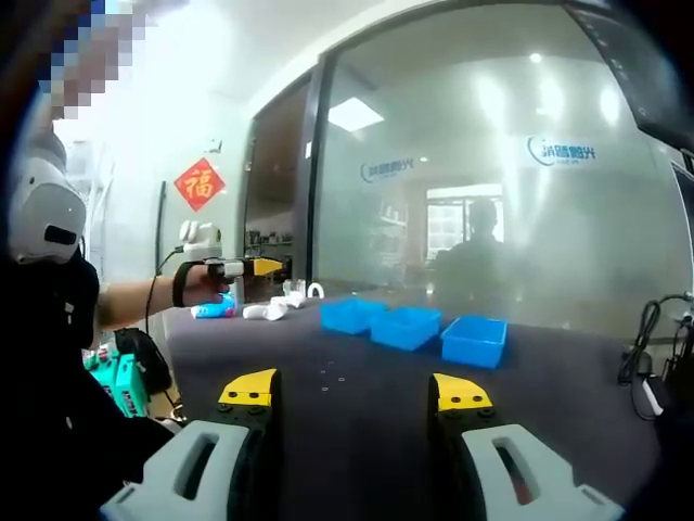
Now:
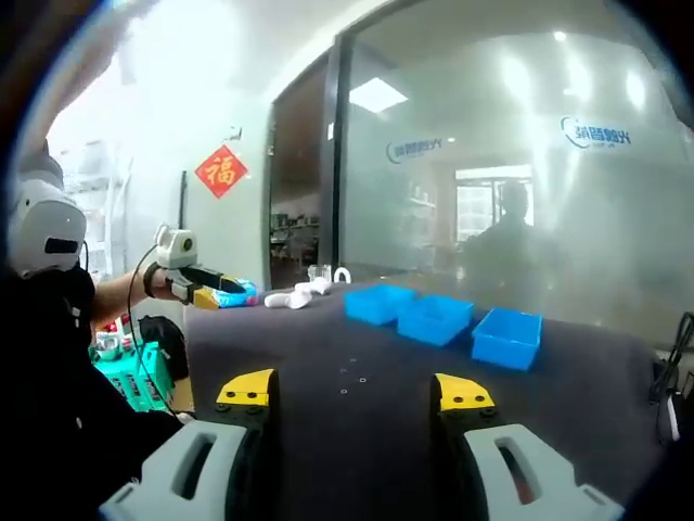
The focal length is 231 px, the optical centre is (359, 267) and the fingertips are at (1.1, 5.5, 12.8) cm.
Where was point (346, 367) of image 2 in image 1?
[325, 369]
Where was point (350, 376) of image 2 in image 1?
[330, 376]
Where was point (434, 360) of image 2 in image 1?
[407, 362]
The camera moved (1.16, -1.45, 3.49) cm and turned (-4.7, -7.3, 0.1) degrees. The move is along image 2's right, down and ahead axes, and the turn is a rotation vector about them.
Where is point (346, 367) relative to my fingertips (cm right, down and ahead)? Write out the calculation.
Same point in image 1: (325, 369)
Lens distortion: too large to triangulate
Estimated depth ≈ 33.6 cm
Right of the camera ≈ -2.0 cm
Down from the camera ≈ 15.6 cm
Offset = (right, down, depth) − fingertips = (-2.0, 15.6, 33.6) − (1.1, 5.5, 12.8) = (-3.1, 10.1, 20.8) cm
If I closed now, would that point be between the fingertips? no
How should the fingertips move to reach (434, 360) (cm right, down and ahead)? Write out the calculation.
Same point in image 1: (407, 362)
Lens distortion: too large to triangulate
Estimated depth ≈ 34.9 cm
Right of the camera ≈ 12.5 cm
Down from the camera ≈ 15.6 cm
Offset = (right, down, depth) − fingertips = (12.5, 15.6, 34.9) − (1.1, 5.5, 12.8) = (11.4, 10.1, 22.1) cm
If I closed now, would that point be between the fingertips? no
